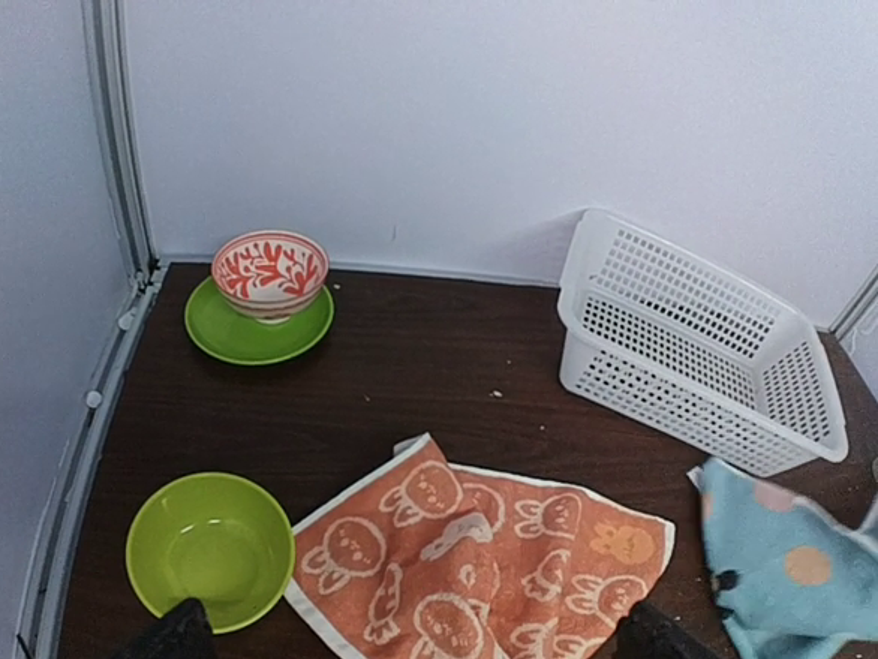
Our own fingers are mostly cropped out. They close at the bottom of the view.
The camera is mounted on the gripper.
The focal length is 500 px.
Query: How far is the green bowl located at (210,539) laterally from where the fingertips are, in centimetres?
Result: 14.8 centimetres left
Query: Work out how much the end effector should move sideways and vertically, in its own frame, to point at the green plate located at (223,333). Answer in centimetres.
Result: 19.2 centimetres left; 7.2 centimetres down
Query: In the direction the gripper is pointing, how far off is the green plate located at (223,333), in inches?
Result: 15.2 inches
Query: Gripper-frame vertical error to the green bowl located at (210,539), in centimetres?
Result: 15.9 centimetres down
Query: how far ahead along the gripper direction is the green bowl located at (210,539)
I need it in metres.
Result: 0.189 metres
